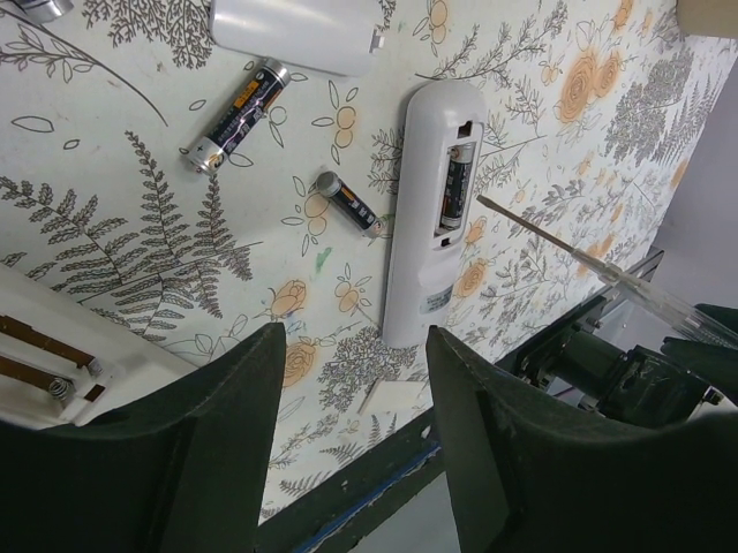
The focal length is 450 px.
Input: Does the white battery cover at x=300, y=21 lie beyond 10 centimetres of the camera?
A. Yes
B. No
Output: A.
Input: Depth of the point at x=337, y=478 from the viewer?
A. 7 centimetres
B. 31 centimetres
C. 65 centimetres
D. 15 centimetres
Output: B.
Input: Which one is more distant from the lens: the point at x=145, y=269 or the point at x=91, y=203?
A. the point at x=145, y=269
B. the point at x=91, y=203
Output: A.
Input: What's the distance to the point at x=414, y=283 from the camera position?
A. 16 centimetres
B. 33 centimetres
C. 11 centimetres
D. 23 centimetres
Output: D.
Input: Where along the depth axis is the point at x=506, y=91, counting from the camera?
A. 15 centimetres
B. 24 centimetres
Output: B.
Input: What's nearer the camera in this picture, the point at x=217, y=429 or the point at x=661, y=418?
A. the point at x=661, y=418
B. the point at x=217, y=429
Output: B.
